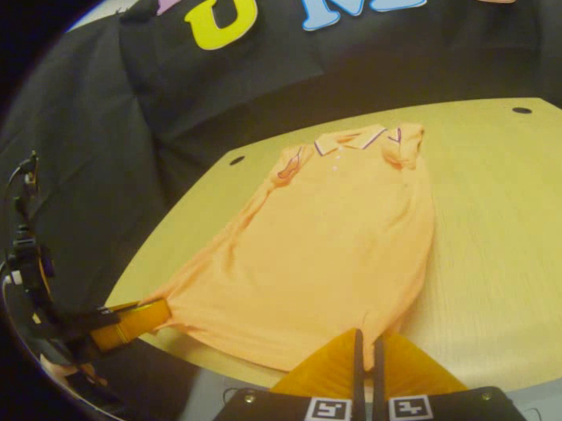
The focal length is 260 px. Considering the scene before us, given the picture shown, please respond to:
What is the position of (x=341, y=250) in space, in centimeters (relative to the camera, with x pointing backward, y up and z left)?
(-29.0, -5.4, -7.0)

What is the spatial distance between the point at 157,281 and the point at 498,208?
0.571 meters

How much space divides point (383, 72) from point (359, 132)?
24.6 centimetres

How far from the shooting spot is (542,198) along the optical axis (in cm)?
19.0

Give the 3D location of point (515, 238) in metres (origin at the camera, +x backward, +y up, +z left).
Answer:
(-0.181, -0.032, -0.242)

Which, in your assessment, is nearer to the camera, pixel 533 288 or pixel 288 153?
pixel 533 288

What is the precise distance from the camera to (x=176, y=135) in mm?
969

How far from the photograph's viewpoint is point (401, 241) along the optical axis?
24.9 cm

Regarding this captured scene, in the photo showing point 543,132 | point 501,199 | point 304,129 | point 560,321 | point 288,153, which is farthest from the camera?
point 304,129

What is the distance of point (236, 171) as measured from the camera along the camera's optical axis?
0.707m

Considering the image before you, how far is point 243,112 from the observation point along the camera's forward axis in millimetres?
810

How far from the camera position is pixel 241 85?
739 millimetres

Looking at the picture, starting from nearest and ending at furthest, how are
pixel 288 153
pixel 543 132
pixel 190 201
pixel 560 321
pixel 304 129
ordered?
pixel 560 321 → pixel 543 132 → pixel 288 153 → pixel 190 201 → pixel 304 129

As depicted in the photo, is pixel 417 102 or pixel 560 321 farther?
pixel 417 102

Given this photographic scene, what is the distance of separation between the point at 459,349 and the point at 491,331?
34 mm

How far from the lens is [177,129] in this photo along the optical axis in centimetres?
94.7

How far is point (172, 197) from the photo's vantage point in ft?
3.359

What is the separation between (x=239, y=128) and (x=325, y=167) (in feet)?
1.664

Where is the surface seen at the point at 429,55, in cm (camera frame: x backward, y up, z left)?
(-47.7, 49.0, -34.3)

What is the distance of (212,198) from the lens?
0.624m

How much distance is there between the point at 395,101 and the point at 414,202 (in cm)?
50.3

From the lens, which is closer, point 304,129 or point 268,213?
point 268,213

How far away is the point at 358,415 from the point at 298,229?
0.307 metres
